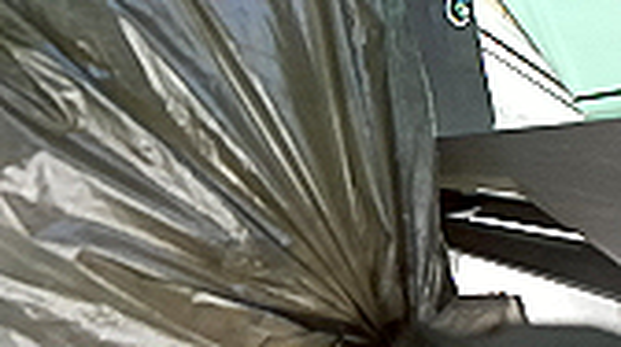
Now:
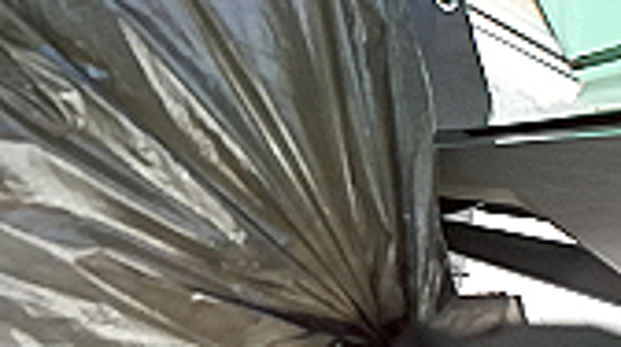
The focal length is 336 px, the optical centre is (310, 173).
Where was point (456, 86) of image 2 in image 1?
[460, 102]
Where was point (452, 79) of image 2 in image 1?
[457, 94]
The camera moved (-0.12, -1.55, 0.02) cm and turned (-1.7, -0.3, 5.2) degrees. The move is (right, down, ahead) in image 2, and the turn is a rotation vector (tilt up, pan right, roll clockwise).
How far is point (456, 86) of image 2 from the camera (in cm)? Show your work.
In image 1: (460, 102)
Lens distortion: small
Without the rotation = (460, 102) rotated by (1.7, 0.3, -5.2) degrees = (456, 78)
Parallax in y = 78 - 86 = -8 px, too small to triangulate
Estimated depth ~ 57.1 cm
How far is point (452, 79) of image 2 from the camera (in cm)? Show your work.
In image 1: (457, 94)
Lens distortion: small
Without the rotation = (457, 94) rotated by (1.7, 0.3, -5.2) degrees = (452, 70)
Parallax in y = 70 - 79 = -9 px, too small to triangulate
Estimated depth ~ 56.8 cm
